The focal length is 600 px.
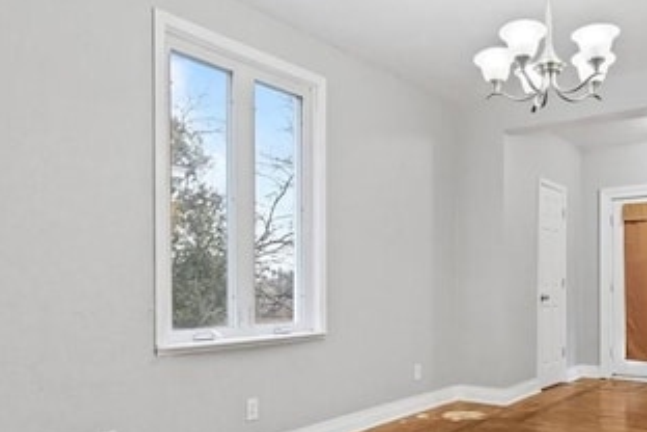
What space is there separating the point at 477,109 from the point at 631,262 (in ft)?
8.79

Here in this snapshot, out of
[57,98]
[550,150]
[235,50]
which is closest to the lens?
[57,98]

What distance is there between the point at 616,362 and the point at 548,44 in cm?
500

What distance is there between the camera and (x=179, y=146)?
3.57 m

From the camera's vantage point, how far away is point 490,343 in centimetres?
511

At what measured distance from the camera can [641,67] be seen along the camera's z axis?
4384mm

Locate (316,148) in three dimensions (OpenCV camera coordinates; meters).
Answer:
(-0.02, -0.45, 4.28)

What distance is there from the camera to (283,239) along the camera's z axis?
410 cm

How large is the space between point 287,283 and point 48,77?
1.79 m

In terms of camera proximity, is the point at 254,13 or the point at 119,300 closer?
the point at 119,300

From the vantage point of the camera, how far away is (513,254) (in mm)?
5302

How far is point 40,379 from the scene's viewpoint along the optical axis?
9.24ft

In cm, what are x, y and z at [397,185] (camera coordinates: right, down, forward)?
(62, -23, 488)

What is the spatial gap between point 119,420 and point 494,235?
345 cm

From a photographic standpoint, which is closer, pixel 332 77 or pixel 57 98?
pixel 57 98

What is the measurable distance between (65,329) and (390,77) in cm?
310

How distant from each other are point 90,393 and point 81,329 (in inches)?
12.0

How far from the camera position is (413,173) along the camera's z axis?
5070 millimetres

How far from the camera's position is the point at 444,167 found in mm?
5456

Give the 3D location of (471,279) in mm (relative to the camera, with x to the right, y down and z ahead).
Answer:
(1370, 579, 5313)

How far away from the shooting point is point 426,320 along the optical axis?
16.7 feet

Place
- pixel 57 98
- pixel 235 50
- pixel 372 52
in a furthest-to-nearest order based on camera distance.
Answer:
pixel 372 52 > pixel 235 50 > pixel 57 98

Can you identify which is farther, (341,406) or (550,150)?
(550,150)
